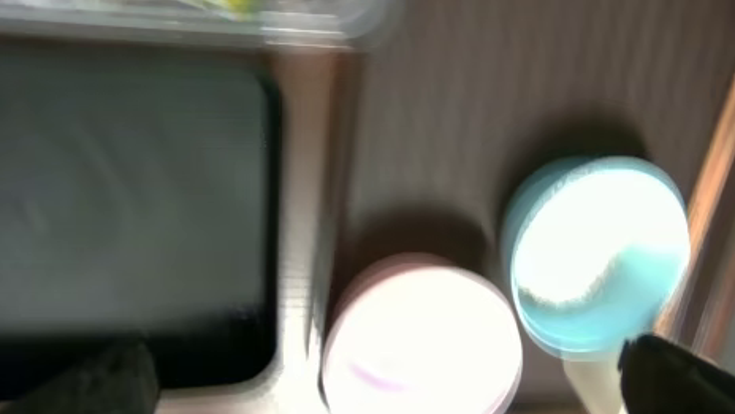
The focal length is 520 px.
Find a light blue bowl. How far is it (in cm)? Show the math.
Location: (621, 194)
Opposite edges: (593, 161), (600, 356)
Size in the image = √((600 - 593)² + (356 - 161)²) = 195 px
Physical size ≈ 12.6 cm
Distance = focal length × physical size / size in the image = 520 × 12.6 / 195 = 33.6 cm
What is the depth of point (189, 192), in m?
0.293
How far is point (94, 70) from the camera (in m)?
0.265
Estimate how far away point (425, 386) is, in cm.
32.7
